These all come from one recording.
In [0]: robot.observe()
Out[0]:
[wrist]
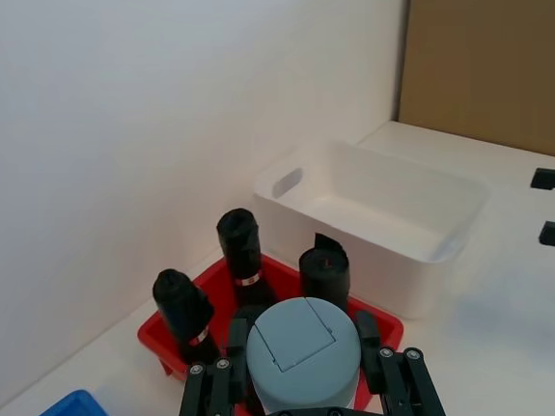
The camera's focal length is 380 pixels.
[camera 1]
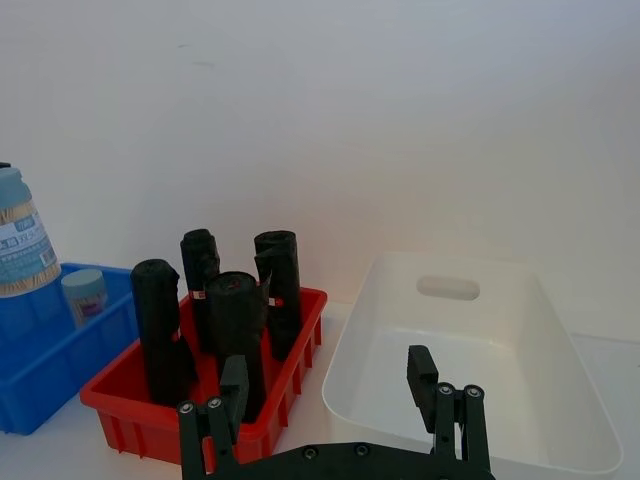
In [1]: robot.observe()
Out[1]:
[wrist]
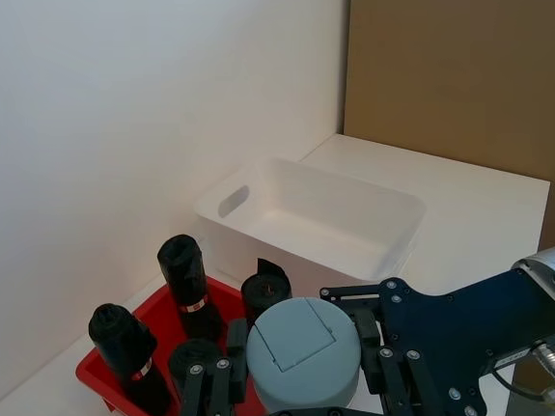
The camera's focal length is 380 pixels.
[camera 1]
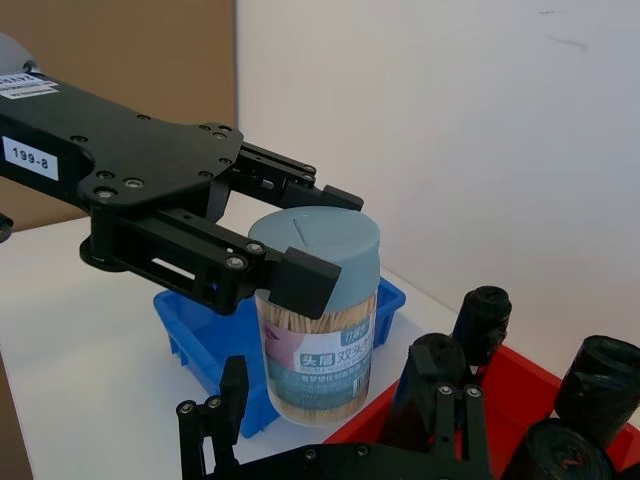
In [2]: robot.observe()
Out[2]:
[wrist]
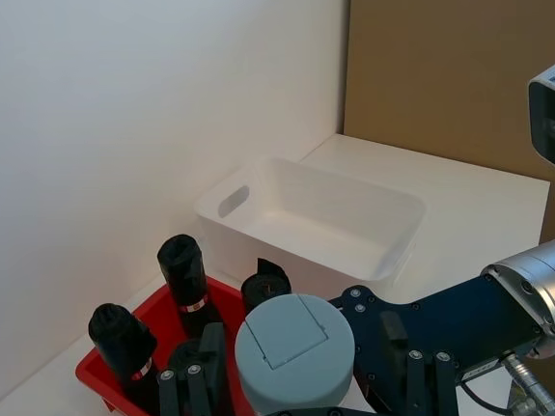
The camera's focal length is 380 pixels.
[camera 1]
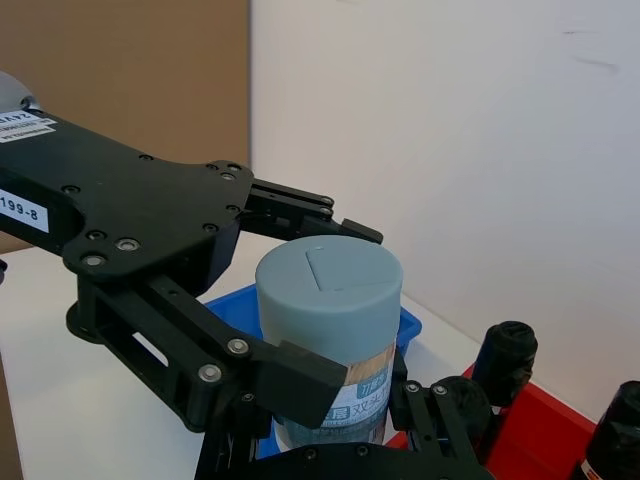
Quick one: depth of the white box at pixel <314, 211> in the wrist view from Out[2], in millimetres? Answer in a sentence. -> Relative to the camera, the white box at pixel <314, 211> in the wrist view from Out[2] sits at a depth of 670 mm.
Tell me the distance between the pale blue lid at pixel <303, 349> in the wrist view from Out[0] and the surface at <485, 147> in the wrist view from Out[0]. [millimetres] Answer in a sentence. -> Going straight from the pale blue lid at pixel <303, 349> in the wrist view from Out[0] to the surface at <485, 147> in the wrist view from Out[0] covers 820 mm.
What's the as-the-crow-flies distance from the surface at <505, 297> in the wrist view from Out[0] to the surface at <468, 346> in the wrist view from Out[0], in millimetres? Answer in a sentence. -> From the surface at <505, 297> in the wrist view from Out[0] to the surface at <468, 346> in the wrist view from Out[0] it is 103 mm.
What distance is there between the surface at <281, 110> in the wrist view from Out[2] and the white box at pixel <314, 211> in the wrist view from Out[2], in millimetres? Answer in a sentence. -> Between the surface at <281, 110> in the wrist view from Out[2] and the white box at pixel <314, 211> in the wrist view from Out[2], the distance is 232 mm.
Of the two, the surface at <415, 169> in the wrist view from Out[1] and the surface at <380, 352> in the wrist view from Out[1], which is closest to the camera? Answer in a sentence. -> Measured from the camera, the closer of the surface at <415, 169> in the wrist view from Out[1] and the surface at <380, 352> in the wrist view from Out[1] is the surface at <380, 352> in the wrist view from Out[1].
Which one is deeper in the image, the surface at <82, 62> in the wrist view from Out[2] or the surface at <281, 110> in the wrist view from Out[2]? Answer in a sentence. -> Between the surface at <82, 62> in the wrist view from Out[2] and the surface at <281, 110> in the wrist view from Out[2], the one that lies farther from the camera is the surface at <281, 110> in the wrist view from Out[2].
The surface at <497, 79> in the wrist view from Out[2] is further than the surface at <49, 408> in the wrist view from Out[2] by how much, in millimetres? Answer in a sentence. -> Behind the surface at <49, 408> in the wrist view from Out[2], at a greater camera distance, sits the surface at <497, 79> in the wrist view from Out[2], by 303 mm.
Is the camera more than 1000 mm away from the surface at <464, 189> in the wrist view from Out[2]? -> no
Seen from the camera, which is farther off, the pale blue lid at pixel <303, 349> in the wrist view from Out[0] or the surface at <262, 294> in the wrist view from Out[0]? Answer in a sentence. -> Of the two, the pale blue lid at pixel <303, 349> in the wrist view from Out[0] and the surface at <262, 294> in the wrist view from Out[0], the farther is the surface at <262, 294> in the wrist view from Out[0].
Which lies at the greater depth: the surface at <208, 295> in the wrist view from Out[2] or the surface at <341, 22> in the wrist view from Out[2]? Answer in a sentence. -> Comparing the surface at <341, 22> in the wrist view from Out[2] and the surface at <208, 295> in the wrist view from Out[2], the more distant object is the surface at <341, 22> in the wrist view from Out[2].
